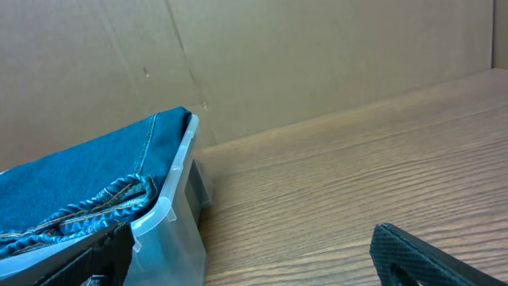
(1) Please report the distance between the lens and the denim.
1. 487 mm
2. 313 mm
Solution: 2.
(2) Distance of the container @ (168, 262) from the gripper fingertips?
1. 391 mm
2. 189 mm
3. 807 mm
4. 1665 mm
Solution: 2.
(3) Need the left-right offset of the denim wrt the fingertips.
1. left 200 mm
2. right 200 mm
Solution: 1.
